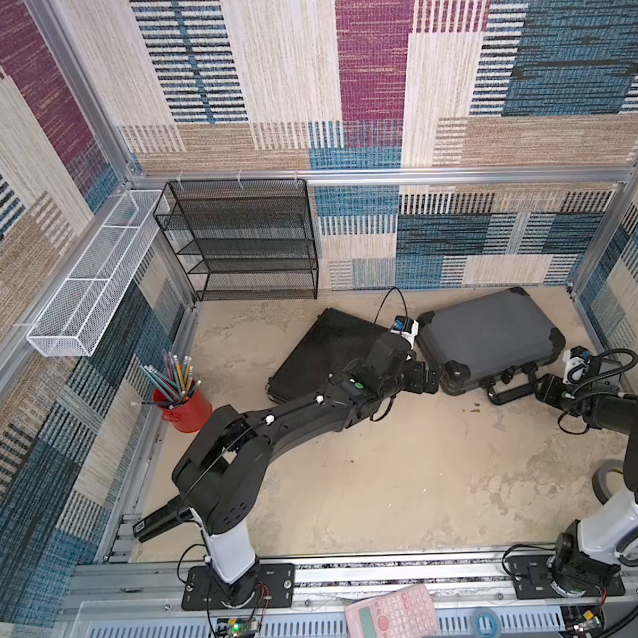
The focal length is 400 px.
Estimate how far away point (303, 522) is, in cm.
82.5
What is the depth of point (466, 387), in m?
0.976
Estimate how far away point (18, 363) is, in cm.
62.1
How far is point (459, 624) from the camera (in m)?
0.714
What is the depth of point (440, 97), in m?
0.837
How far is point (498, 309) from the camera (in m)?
1.062
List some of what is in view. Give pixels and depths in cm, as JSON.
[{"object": "grey poker set case", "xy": [493, 335], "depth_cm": 99.2}, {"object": "red pencil cup", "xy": [194, 408], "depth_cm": 99.1}, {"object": "bundle of coloured pencils", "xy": [182, 385], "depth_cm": 90.2}, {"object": "black mesh shelf rack", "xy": [231, 239], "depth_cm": 111.3}, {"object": "black stapler", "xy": [168, 517], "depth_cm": 79.7}, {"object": "blue tape roll", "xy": [487, 624], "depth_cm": 71.2}]
